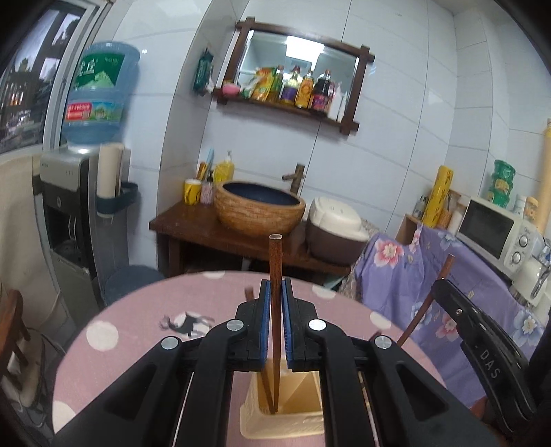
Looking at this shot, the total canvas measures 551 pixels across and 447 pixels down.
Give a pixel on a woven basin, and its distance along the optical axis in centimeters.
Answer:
(260,208), 72.4 centimeters

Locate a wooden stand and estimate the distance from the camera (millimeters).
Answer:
(186, 220), 801 millimeters

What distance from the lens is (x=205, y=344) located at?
0.214 ft

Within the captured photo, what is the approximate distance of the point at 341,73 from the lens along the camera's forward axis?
88.7 centimetres

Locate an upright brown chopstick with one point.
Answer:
[275,275]

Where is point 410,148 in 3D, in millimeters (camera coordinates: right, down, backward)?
(815, -502, -1021)

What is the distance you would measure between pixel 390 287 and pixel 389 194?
64.7 cm

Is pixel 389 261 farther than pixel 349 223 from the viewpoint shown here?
Yes

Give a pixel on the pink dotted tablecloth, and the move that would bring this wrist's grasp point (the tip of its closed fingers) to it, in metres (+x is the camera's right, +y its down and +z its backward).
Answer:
[137,316], offset (-0.278, 0.137, -0.201)

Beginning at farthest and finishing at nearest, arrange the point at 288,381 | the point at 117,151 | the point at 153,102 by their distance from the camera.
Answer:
the point at 153,102 > the point at 117,151 > the point at 288,381

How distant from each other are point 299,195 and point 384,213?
55.5cm

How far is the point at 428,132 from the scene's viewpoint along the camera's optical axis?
97.0 cm

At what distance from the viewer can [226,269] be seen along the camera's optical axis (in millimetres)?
958

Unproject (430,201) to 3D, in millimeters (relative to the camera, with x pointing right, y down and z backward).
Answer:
(872, -167, -957)

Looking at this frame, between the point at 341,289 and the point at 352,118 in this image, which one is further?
the point at 352,118

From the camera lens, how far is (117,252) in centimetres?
73.9

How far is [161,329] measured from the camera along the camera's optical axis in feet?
1.077

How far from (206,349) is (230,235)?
2.387 ft

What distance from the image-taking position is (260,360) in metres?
0.064

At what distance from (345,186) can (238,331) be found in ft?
3.829

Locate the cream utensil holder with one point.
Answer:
[293, 423]

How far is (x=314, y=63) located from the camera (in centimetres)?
87.2
